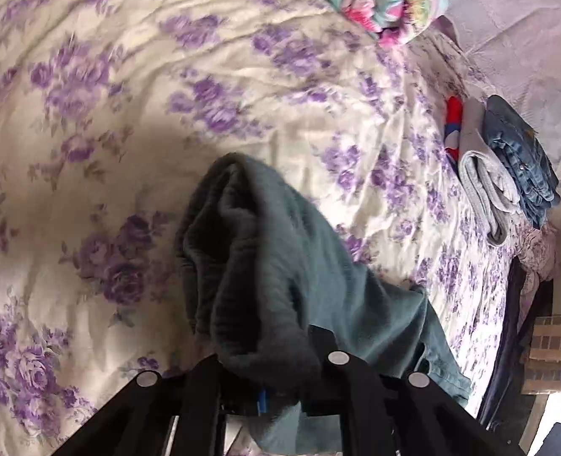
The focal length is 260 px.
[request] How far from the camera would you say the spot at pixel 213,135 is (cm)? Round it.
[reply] 13 cm
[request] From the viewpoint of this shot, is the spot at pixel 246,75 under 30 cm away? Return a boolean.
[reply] true
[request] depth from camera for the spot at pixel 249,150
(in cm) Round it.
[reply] 14 cm
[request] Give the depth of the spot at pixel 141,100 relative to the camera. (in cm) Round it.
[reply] 11 cm
